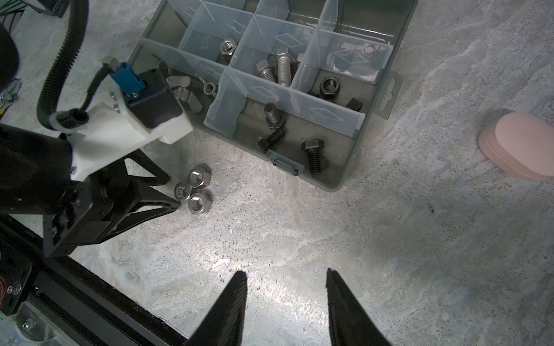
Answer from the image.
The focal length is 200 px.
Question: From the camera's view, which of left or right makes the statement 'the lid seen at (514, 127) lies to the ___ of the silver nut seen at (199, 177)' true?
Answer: Right

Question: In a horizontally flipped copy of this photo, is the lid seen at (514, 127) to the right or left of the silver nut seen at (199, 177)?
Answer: Left

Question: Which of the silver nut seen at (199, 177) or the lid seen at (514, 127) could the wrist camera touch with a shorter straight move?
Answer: The lid

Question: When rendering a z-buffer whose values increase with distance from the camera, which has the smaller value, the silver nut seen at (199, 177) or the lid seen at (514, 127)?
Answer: The lid

